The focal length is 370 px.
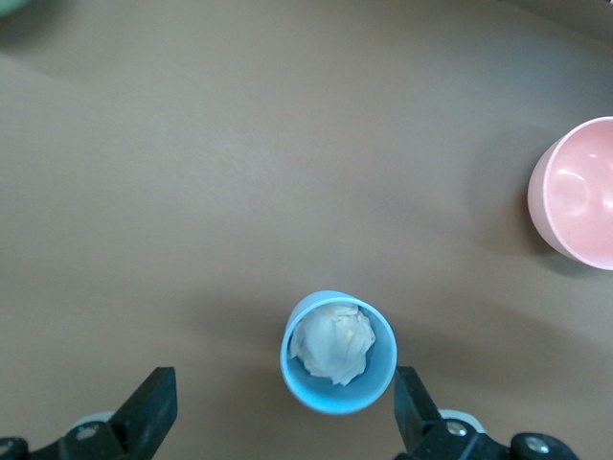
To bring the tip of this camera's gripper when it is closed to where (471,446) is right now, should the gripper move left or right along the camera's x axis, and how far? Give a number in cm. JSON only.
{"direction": "right", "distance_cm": 5.3}

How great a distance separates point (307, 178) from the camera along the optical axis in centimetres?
35.1

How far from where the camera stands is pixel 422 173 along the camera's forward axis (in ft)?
1.181

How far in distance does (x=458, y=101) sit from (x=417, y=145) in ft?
0.201

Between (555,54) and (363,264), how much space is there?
28.8 centimetres

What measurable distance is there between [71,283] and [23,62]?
201mm

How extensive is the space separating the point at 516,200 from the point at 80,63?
1.418ft

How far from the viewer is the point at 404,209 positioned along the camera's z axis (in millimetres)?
358

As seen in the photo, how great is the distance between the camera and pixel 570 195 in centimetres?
36.0

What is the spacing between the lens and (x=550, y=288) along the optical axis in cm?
37.1

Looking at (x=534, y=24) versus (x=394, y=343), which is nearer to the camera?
(x=394, y=343)

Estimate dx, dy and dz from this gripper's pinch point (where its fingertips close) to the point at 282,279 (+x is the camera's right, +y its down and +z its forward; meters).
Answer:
(-0.015, -0.020, 0.184)

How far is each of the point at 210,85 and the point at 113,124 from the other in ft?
0.310

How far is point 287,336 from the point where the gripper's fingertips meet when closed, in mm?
102

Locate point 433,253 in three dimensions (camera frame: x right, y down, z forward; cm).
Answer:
(12.0, 1.9, 36.1)

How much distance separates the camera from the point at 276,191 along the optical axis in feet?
1.143

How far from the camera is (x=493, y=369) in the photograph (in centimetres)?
36.6

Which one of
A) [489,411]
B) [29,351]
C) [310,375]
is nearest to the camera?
[310,375]

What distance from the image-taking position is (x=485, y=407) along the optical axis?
365 millimetres

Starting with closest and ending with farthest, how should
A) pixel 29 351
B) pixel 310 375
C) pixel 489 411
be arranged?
1. pixel 310 375
2. pixel 29 351
3. pixel 489 411

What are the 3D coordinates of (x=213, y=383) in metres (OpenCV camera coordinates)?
(-0.090, 0.139, 0.343)

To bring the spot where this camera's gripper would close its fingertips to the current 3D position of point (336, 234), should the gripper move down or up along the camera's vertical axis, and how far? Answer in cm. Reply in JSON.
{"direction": "up", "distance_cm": 6.2}

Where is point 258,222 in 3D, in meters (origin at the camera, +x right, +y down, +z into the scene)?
(-0.048, -0.011, 0.347)

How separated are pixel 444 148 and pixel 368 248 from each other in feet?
0.408

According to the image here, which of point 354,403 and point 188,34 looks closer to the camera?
point 354,403

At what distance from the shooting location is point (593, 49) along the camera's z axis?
1.227 feet
